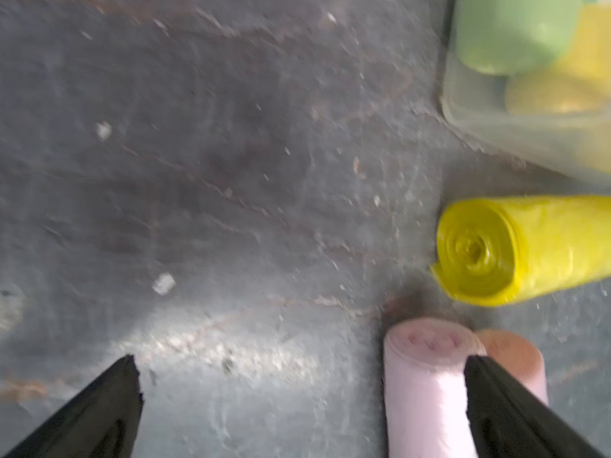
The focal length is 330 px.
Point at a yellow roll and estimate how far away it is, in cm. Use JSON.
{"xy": [518, 247], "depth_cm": 15.2}
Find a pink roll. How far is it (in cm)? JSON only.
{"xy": [428, 347], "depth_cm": 15.8}
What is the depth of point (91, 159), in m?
0.121
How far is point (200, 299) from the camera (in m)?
0.141
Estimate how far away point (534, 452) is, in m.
0.065
